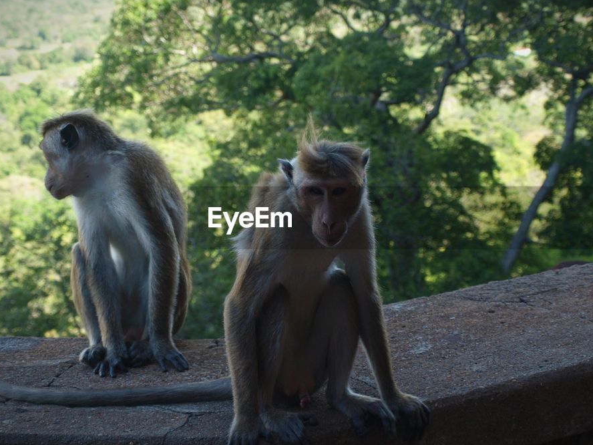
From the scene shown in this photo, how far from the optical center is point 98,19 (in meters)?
18.4

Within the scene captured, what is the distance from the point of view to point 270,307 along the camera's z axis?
2.55m

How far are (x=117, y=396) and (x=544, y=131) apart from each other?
482 inches

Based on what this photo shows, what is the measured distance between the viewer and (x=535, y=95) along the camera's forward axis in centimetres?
1391

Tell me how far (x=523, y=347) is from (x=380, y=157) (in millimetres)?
8095

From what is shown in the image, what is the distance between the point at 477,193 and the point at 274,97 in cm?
419

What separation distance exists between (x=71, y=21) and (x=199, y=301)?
11779 millimetres

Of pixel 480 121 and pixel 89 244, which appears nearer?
pixel 89 244

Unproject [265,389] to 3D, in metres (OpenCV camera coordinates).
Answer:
(-0.10, 0.56, 2.54)

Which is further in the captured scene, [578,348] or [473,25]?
[473,25]

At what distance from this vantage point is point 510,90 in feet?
44.0

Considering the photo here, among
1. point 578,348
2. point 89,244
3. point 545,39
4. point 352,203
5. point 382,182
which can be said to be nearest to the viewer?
point 352,203

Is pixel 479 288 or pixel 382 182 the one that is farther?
pixel 382 182

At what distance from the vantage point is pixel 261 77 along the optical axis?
526 inches

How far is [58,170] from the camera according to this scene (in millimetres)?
3751

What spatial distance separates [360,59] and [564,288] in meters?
7.98

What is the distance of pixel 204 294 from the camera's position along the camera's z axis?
9.44 m

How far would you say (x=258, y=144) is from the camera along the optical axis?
1175cm

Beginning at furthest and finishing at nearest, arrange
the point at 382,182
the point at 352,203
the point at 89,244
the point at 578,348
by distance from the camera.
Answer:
the point at 382,182
the point at 89,244
the point at 578,348
the point at 352,203

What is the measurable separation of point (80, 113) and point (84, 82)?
11.0 metres

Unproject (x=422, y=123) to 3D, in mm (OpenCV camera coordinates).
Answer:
(2137, -1683, 12719)

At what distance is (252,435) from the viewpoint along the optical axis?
241 centimetres

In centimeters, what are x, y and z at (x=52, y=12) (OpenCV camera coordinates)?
(-608, -523, 1889)
